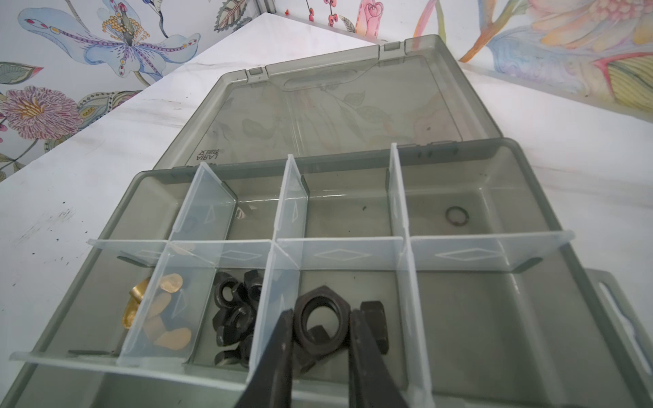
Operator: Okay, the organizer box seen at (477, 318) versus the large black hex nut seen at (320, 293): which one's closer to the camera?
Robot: The large black hex nut.
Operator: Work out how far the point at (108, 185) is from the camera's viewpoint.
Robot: 28.7 centimeters.
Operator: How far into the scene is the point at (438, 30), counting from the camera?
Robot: 29.8 centimeters.
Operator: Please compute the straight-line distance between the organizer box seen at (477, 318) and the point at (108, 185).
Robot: 39.7 centimeters.
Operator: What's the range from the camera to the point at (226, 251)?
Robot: 15.0 centimeters.
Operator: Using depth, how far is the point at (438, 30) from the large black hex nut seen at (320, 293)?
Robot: 34.8 centimeters.
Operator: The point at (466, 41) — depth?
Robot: 28.1 centimeters.
